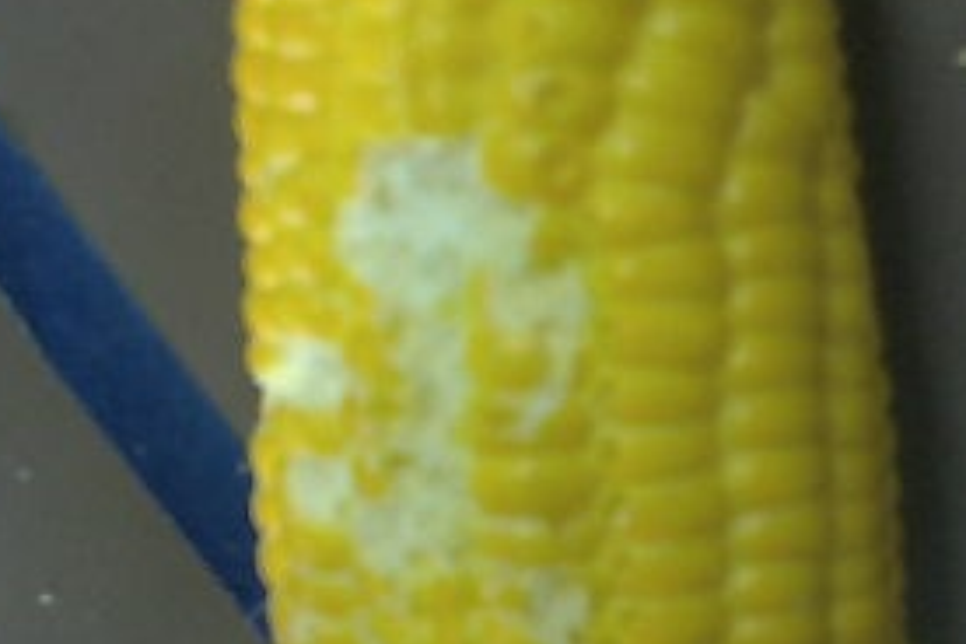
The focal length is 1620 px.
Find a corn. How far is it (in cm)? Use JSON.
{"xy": [561, 379], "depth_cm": 10.6}
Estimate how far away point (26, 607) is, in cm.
15.4
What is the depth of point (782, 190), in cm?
10.8
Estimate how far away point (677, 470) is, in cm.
10.8
